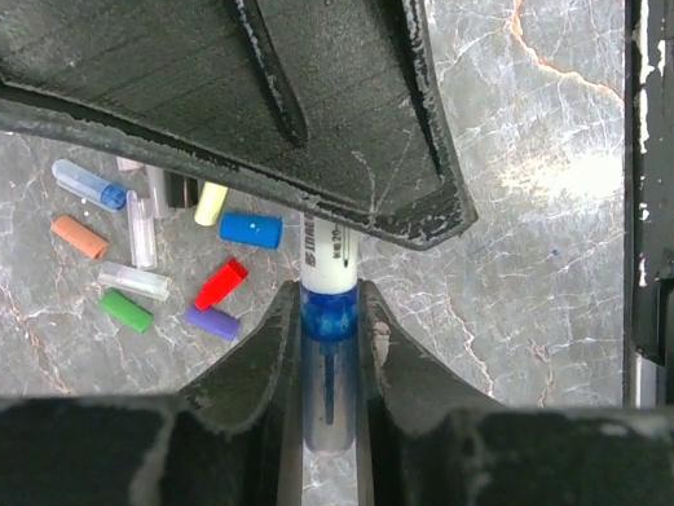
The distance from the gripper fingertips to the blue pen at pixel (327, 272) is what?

4.0cm

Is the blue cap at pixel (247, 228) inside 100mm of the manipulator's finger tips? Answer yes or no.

no

